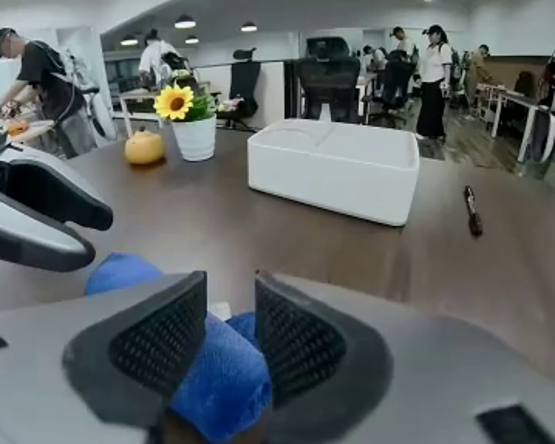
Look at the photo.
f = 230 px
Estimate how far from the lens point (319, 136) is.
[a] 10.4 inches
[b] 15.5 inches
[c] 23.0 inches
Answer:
b
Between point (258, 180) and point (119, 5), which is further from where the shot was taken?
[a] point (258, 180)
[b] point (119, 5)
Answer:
b
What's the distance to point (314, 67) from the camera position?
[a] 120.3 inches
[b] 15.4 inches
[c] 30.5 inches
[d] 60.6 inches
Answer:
d
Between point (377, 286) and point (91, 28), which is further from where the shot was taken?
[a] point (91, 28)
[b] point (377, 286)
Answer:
a
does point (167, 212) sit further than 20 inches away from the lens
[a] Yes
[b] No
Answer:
b
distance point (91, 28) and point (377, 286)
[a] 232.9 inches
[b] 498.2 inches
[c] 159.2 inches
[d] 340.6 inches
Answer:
a
